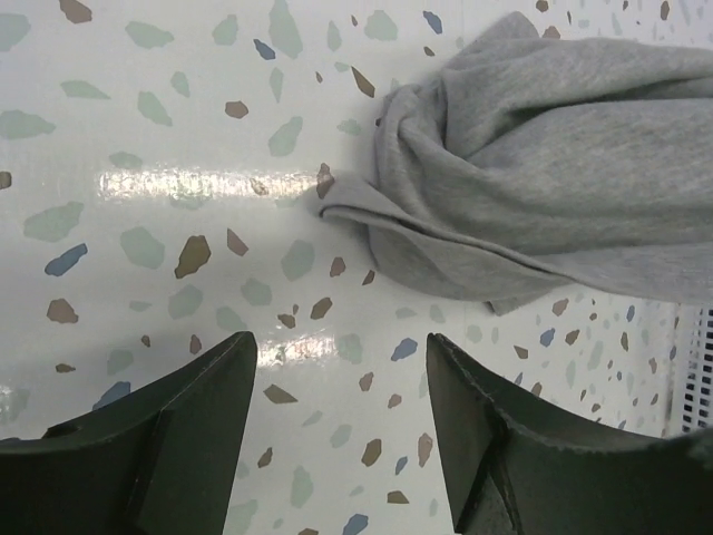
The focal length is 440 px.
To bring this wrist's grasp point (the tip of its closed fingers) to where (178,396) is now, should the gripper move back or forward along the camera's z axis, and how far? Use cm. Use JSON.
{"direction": "back", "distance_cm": 5.8}

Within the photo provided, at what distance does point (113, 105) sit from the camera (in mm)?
168

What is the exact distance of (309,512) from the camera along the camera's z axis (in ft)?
0.74

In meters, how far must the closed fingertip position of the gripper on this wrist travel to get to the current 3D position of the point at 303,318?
0.07

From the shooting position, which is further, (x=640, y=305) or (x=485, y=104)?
(x=640, y=305)

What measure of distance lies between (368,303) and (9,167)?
0.16m

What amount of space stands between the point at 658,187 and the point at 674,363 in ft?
1.06

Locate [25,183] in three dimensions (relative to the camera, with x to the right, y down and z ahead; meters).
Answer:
(-0.122, -0.032, 0.155)

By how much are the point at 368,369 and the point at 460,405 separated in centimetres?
14.3

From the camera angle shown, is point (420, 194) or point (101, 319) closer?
point (101, 319)

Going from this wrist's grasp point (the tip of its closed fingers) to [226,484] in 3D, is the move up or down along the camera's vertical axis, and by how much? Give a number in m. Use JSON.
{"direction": "down", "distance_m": 0.033}

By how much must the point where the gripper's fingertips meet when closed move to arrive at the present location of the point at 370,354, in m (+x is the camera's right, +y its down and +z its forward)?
(0.012, 0.022, 0.092)

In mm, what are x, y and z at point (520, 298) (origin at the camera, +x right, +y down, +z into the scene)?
(108, 18, 297)

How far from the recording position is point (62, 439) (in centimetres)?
6.4

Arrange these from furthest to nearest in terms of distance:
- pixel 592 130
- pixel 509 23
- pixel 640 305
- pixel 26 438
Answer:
pixel 640 305 → pixel 509 23 → pixel 592 130 → pixel 26 438

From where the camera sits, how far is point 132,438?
2.67 inches

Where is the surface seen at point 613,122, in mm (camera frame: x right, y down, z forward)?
(119, -71, 205)

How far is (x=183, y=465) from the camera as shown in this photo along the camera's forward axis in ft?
0.29

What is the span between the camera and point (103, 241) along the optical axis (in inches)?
6.66

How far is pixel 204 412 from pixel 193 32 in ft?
0.53

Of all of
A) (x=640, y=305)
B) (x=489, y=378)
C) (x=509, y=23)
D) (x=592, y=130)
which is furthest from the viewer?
(x=640, y=305)

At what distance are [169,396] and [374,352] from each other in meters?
0.16

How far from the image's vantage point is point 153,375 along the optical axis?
18.2 centimetres

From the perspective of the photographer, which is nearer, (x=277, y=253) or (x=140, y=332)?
(x=140, y=332)

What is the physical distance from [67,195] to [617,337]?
1.342 ft

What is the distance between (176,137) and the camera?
0.594 ft

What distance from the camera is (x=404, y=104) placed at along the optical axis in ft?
0.73
